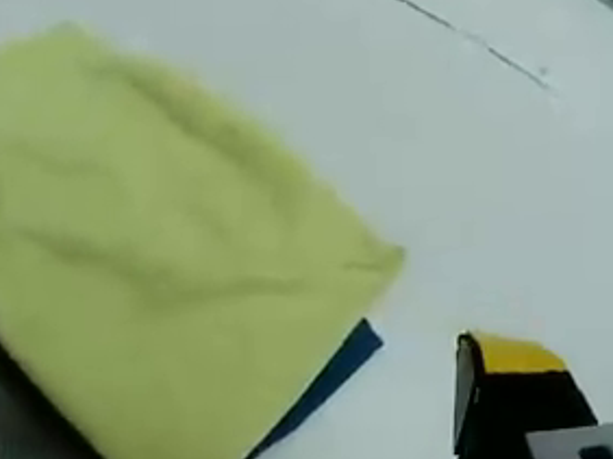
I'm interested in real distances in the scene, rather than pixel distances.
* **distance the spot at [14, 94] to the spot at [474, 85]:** 449 mm.
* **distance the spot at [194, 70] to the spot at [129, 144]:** 111 mm.
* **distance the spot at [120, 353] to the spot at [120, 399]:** 26 mm.
